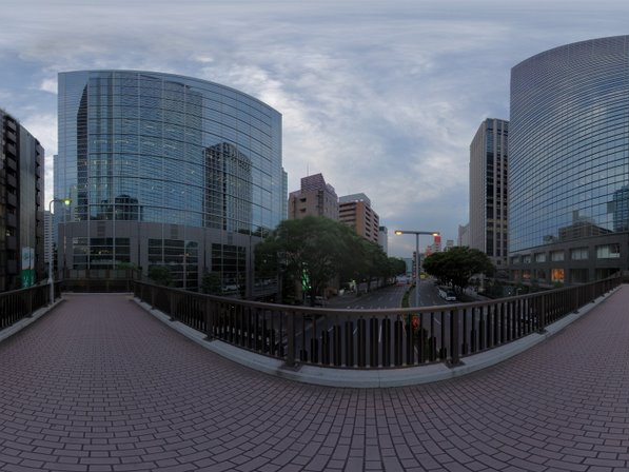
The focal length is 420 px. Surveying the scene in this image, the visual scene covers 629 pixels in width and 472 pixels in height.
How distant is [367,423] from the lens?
13.4ft

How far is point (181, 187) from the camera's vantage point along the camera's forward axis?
53.1 meters

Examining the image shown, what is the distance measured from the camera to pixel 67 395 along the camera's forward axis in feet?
18.6

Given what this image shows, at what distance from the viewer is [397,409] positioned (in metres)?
4.32

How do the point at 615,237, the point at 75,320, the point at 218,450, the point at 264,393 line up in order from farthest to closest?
the point at 615,237 > the point at 75,320 > the point at 264,393 > the point at 218,450

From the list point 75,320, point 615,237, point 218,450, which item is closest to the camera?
point 218,450

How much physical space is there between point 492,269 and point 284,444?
209ft

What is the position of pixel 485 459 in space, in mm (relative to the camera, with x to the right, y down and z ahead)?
(1410, 1853, 3248)

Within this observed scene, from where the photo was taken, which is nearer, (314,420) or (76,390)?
(314,420)

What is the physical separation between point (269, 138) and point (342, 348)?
200ft

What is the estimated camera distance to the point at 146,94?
169ft

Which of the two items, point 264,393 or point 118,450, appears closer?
point 118,450

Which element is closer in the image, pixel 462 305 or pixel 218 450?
pixel 218 450

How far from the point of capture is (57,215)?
54863 mm

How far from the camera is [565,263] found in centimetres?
6002

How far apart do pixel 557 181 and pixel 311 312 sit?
72036 mm

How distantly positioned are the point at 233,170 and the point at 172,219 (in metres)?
10.6

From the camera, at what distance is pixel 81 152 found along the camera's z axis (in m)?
51.4

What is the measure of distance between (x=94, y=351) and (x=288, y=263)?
3189 centimetres

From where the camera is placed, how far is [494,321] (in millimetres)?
6248

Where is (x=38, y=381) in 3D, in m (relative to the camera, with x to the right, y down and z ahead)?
(-3.44, 1.89, 6.33)

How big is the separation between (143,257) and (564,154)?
204 ft

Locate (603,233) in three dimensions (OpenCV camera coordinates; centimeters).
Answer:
(4083, -35, 5248)
